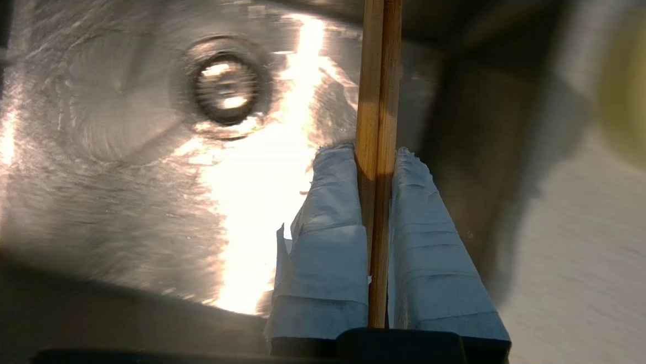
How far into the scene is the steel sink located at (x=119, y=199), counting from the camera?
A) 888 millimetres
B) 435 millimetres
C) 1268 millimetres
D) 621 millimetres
B) 435 millimetres
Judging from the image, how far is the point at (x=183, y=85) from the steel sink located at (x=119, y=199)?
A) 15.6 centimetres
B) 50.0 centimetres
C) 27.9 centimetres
A) 15.6 centimetres
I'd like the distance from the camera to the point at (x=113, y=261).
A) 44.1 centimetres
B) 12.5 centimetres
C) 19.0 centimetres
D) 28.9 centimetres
A) 44.1 centimetres
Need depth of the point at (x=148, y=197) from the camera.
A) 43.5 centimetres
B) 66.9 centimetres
A) 43.5 centimetres
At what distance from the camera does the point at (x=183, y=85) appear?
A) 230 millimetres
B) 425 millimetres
B) 425 millimetres
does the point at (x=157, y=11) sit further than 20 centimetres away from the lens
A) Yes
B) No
A) Yes
